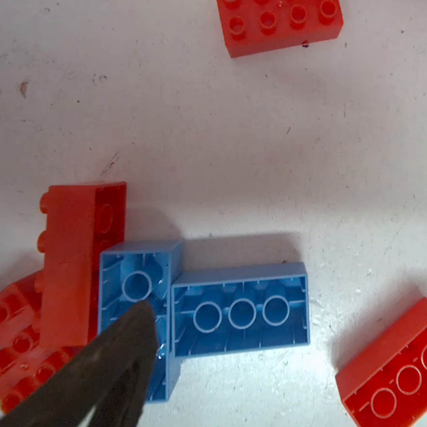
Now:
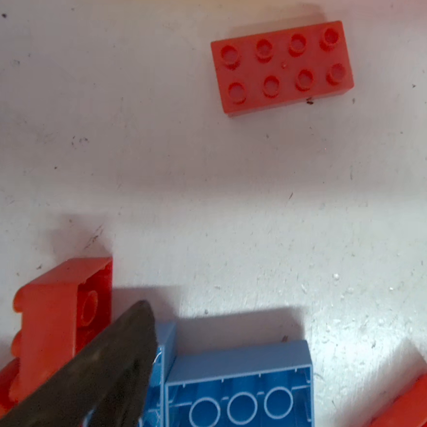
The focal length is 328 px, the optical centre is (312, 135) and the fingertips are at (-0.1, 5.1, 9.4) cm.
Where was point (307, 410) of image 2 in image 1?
[303, 321]
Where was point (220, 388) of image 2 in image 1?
[222, 295]
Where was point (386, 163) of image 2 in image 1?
[377, 102]
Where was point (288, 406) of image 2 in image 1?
[285, 314]
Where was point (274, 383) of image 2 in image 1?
[272, 292]
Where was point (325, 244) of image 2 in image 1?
[321, 176]
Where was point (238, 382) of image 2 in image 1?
[239, 290]
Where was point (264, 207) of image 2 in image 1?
[264, 140]
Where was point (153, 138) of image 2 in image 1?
[164, 75]
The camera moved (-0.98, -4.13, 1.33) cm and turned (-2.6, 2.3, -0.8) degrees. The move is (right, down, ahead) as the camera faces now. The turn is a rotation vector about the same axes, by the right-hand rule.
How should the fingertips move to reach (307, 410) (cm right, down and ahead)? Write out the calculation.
In image 1: (303, 321)
Lens distortion: small
Without the rotation = (303, 321) rotated by (2.6, -2.3, 0.8) degrees = (288, 302)
Shift in y = 302 − 410 = -108 px
Pixels from centre = 302 − 135 = 167 px
Depth = (focal length × move down − pixels from centre × move ahead) ÷ shift = (328 × (-4.13) − 167 × 1.33) ÷ (-108) = (-1354.64 − 222.11) ÷ (-108) = -1576.75 ÷ (-108) = 14.6 cm
Right of the camera ≈ -0.2 cm
Down from the camera ≈ 11.5 cm
From the fingertips = (right, down, depth) − fingertips = (-0.2, 11.5, 14.6) − (-0.1, 5.1, 9.4) = (-0.1, 6.4, 5.2) cm
Between the fingers? no
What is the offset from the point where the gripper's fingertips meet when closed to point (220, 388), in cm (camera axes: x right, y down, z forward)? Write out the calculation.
In image 1: (222, 295)
Lens distortion: small
Without the rotation = (222, 295) rotated by (2.6, -2.3, 0.8) degrees = (208, 277)
Shift in y = 277 − 388 = -111 px
Pixels from centre = 277 − 135 = 142 px
Depth = (focal length × move down − pixels from centre × move ahead) ÷ shift = (328 × (-4.13) − 142 × 1.33) ÷ (-111) = (-1354.64 − 188.86) ÷ (-111) = -1543.5 ÷ (-111) = 13.9 cm
Right of the camera ≈ -3.9 cm
Down from the camera ≈ 10.0 cm
From the fingertips = (right, down, depth) − fingertips = (-3.9, 10.0, 13.9) − (-0.1, 5.1, 9.4) = (-3.8, 4.9, 4.5) cm
Between the fingers? no
